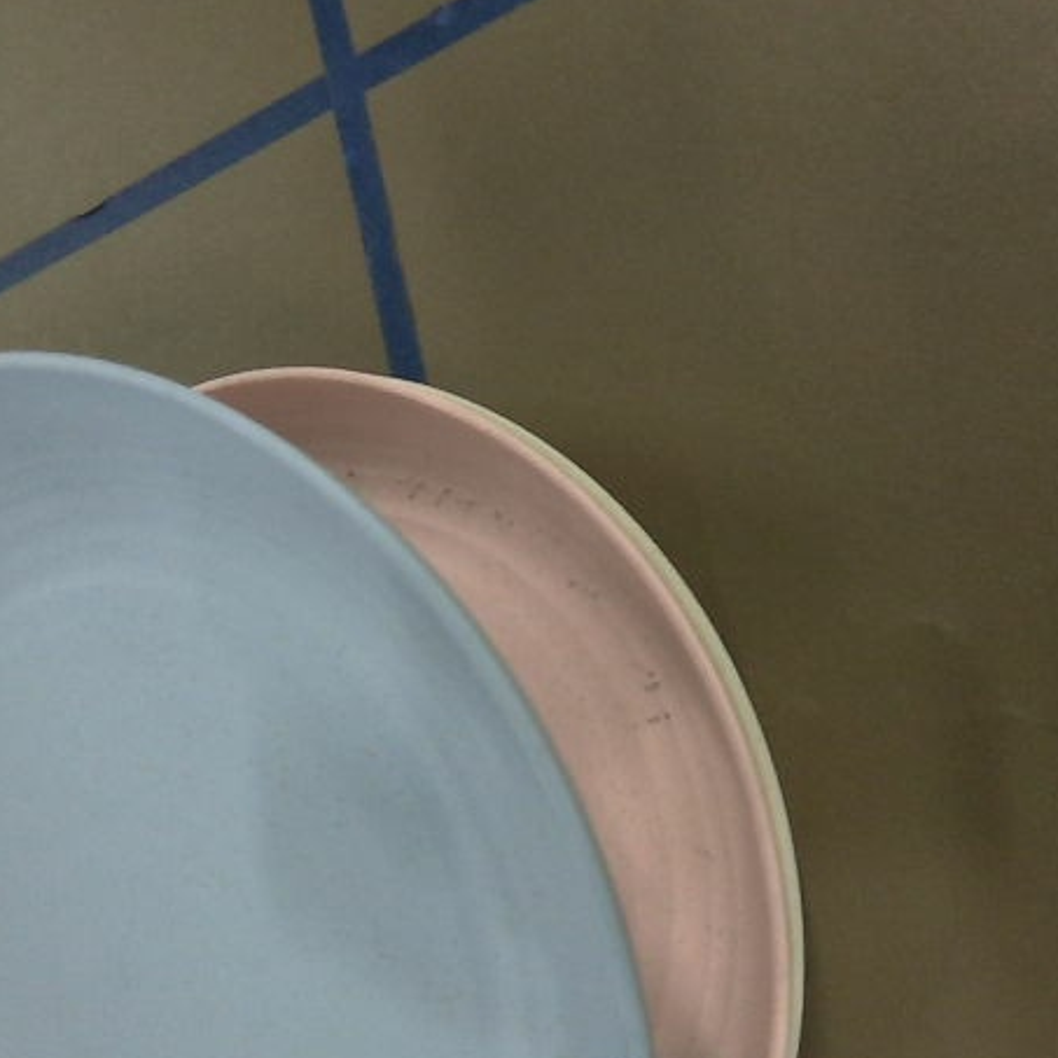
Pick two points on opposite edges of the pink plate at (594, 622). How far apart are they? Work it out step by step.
True size ~ 15.5 cm
Opposite edges: (366, 373), (800, 1013)
Size in the image = sqrt((800 - 366)**2 + (1013 - 373)**2) = 773 px
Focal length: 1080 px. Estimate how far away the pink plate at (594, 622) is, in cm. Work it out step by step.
Depth = focal length * true size / size in the image = 1080 * 15.5 / 773 = 21.7 cm
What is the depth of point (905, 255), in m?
0.21
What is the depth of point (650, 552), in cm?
21.3
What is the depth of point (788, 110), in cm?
22.2
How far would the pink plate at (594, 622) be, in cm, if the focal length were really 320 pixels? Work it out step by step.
Depth = focal length * true size / size in the image = 320 * 15.5 / 773 = 6.4 cm
